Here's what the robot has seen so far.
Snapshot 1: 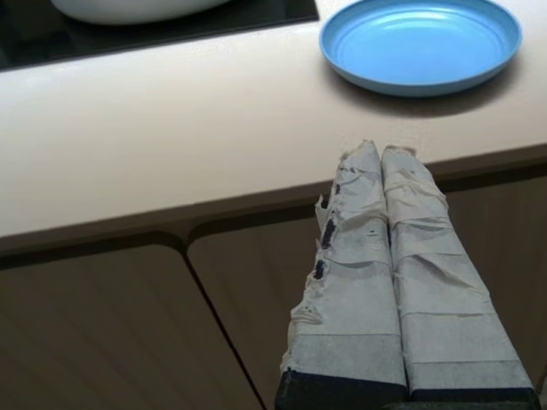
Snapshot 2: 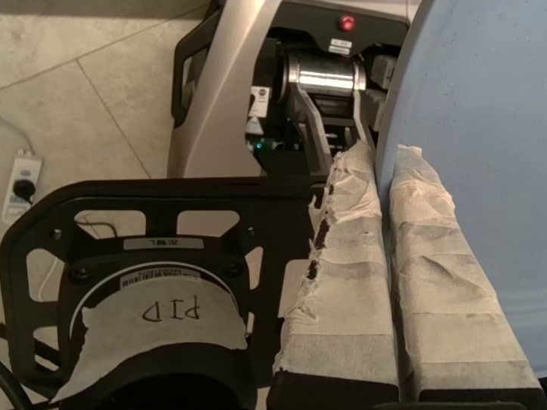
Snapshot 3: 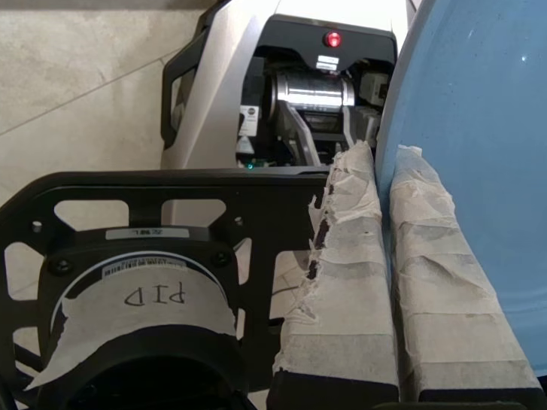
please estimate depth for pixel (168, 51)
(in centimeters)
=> About 106.5 cm.
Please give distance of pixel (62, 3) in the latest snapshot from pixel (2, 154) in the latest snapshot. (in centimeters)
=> About 34.0 cm.
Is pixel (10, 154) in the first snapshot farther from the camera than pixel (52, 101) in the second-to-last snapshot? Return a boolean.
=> False
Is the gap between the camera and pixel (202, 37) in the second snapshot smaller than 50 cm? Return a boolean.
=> False
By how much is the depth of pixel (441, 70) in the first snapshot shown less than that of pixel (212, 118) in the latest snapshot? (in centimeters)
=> 43.7 cm.
